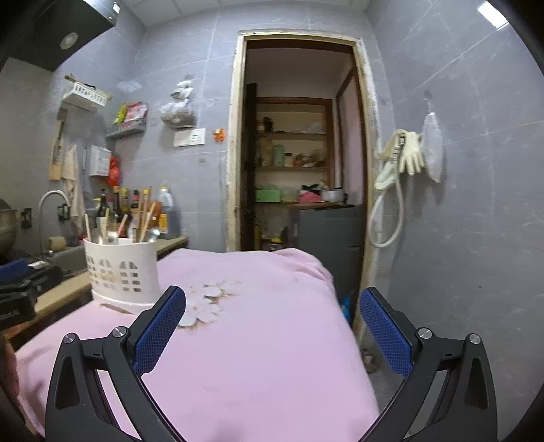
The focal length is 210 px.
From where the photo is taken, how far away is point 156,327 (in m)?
0.07

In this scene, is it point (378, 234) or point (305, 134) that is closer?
point (378, 234)

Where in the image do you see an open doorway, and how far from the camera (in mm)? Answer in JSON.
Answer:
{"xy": [299, 163], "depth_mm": 2221}

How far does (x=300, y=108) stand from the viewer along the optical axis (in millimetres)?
2137

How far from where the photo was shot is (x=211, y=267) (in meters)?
0.56

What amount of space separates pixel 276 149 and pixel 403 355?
2338mm

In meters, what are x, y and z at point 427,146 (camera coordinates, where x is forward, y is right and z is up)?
(0.557, 0.569, 0.292)

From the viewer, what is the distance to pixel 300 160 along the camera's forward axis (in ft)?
7.29

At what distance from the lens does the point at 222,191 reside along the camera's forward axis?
0.98 meters

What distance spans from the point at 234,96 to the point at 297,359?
3.654 feet

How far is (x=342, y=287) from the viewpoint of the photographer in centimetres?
139.2

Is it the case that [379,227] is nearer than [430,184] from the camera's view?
No

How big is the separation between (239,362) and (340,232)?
4.101 feet

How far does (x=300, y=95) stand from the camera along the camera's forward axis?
201.3cm

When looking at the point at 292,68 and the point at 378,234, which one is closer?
the point at 378,234

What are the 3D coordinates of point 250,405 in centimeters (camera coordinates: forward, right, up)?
(15.1, -1.9, -17.7)

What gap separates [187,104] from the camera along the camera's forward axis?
872 millimetres

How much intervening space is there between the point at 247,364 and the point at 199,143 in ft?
3.26
